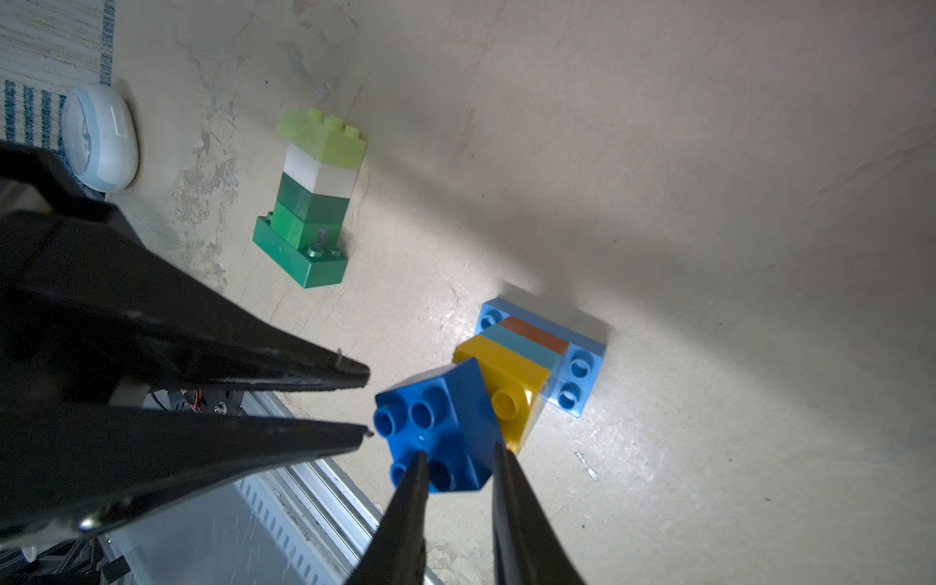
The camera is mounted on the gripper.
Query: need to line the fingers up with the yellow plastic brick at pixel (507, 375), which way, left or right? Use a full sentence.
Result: With respect to the fingers, the yellow plastic brick at pixel (507, 375) is located on the right.
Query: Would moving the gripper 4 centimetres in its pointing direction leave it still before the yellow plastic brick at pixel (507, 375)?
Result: No.
